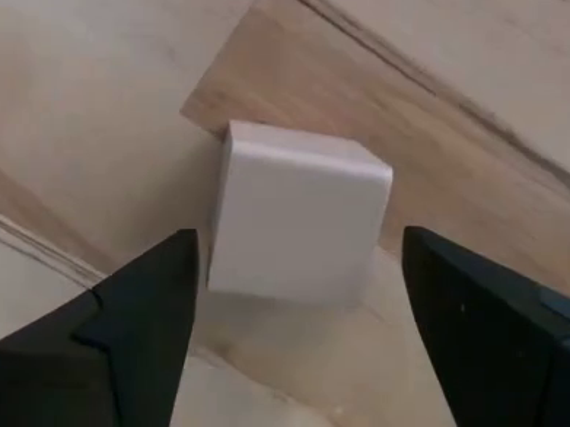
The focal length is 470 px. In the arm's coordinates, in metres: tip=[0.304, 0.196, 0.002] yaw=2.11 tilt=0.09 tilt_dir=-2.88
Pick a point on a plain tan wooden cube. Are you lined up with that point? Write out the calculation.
Plain tan wooden cube: at (305, 184)
Spot straight below the gripper: (305, 246)
Offset right in the image ≈ -0.002 m
Offset up in the image ≈ 0.020 m
Image right, in the arm's axes = (cos(yaw), sin(yaw)) = (cos(2.11), sin(2.11)) = (-0.513, 0.858)
Image up, in the arm's axes = (-sin(yaw), cos(yaw)) = (-0.858, -0.513)
Move = offset right · image right + offset up · image up = -0.002 · (-0.513, 0.858) + 0.020 · (-0.858, -0.513) = (-0.016, -0.012) m
Goal = tip + move = (0.304, 0.196) + (-0.016, -0.012) = (0.288, 0.184) m
Length of the move = √((-0.016)² + (-0.012)²) = 0.02000 m
Lined up (within 0.02 m)? 0.02000 ≥ 0.02, so no
